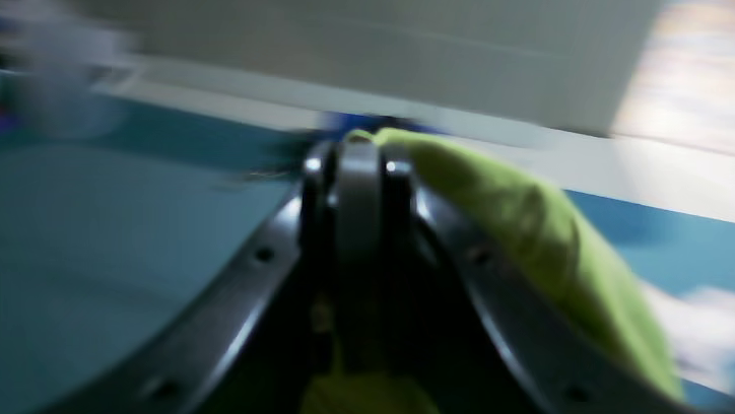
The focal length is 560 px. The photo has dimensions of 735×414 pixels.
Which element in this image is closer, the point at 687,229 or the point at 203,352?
the point at 203,352

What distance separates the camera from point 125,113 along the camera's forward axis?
0.59m

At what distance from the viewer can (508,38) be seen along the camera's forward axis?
26.03 inches

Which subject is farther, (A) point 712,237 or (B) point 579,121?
(B) point 579,121

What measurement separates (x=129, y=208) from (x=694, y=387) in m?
0.50

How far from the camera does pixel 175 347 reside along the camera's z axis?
0.07 metres

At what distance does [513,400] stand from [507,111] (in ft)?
2.30

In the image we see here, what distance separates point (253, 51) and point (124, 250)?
34.5cm

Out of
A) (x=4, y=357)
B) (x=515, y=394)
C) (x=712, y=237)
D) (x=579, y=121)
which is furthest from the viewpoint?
(x=579, y=121)

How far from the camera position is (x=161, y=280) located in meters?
0.46

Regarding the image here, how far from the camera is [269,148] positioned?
592 millimetres

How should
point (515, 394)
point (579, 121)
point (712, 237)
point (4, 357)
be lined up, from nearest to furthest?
point (515, 394)
point (4, 357)
point (712, 237)
point (579, 121)

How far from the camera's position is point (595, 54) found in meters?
0.66

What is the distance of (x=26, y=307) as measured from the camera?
426 mm

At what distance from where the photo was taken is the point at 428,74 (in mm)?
706

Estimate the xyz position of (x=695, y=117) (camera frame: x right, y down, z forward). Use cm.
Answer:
(49.5, -13.6, 82.6)

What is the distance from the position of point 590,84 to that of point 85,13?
65.0 centimetres

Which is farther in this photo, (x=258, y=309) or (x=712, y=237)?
(x=712, y=237)

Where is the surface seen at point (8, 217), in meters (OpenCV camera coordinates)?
(-0.308, 0.009, 0.480)

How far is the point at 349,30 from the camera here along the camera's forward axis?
681 mm

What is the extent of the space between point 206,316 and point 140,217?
46.5 centimetres

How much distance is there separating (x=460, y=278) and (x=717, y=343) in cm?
51.3

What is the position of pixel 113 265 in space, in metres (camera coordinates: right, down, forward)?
(-0.209, 0.047, 0.462)
